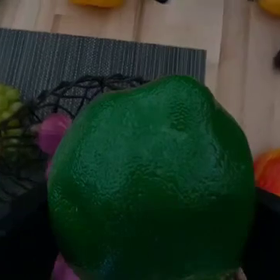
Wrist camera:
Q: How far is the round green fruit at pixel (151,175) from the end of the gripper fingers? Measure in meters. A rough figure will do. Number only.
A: 0.05
